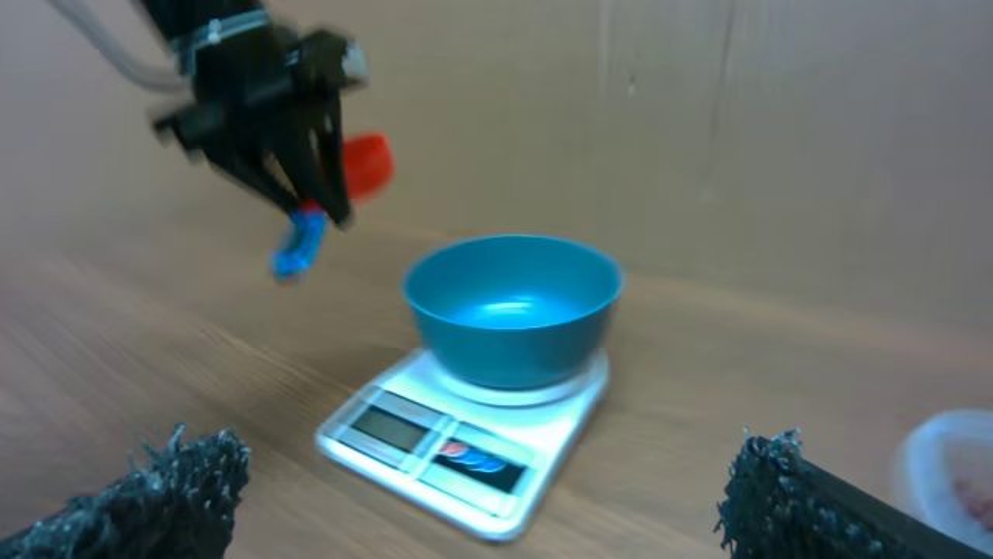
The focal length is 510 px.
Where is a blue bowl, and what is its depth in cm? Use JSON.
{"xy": [512, 294], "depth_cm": 46.7}
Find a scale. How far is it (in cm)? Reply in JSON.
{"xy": [453, 441], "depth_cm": 34.3}
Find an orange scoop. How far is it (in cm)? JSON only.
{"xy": [366, 156], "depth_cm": 35.6}
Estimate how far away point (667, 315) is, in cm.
53.2
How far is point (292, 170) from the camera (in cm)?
27.2
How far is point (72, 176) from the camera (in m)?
0.79
